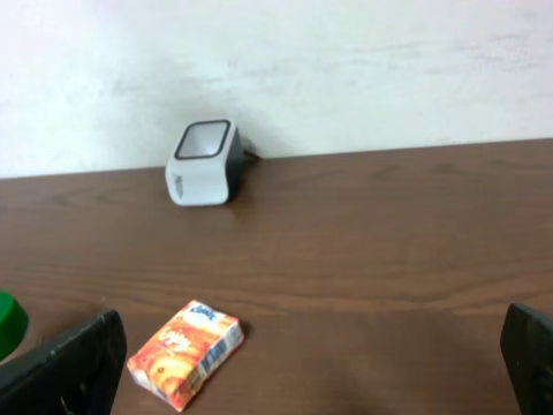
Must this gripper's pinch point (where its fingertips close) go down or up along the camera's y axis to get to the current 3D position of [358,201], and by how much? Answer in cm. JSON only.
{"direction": "up", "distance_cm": 4.3}

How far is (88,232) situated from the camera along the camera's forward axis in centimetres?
53.8

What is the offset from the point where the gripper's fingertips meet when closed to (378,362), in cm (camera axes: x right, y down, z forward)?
(6.8, 8.1, 17.8)

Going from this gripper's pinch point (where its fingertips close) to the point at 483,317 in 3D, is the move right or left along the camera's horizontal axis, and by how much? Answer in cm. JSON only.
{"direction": "right", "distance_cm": 15.8}

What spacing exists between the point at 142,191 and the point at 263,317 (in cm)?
37.0

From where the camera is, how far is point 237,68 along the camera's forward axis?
58.2 cm

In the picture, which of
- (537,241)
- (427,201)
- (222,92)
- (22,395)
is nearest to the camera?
(22,395)

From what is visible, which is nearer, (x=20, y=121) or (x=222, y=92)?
(x=222, y=92)

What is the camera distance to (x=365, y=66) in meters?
0.537

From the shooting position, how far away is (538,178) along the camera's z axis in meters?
0.442

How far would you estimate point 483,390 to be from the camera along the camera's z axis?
23.8 cm

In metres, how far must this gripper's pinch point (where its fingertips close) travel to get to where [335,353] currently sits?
0.212

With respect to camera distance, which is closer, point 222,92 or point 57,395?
point 57,395

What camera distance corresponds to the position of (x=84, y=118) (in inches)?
26.93

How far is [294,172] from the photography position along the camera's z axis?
1.915ft

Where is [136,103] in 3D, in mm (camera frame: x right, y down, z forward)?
(-233, -175, 648)

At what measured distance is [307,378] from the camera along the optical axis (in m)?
0.275

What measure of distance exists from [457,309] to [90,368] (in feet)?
0.954

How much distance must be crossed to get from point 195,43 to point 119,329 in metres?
0.560

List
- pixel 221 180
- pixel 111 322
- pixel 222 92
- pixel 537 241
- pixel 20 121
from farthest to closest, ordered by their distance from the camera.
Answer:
pixel 20 121
pixel 222 92
pixel 221 180
pixel 537 241
pixel 111 322

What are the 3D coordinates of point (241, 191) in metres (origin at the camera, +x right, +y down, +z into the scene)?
(-0.050, -0.023, 0.558)

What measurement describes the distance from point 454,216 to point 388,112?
22.2 centimetres

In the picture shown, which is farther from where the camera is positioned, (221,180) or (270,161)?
(270,161)

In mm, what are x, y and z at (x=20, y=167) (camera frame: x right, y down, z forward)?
(-501, -78, 775)

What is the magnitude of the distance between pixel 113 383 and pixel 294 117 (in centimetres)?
54.5

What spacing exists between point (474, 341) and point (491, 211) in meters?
0.188

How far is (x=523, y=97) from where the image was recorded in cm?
50.9
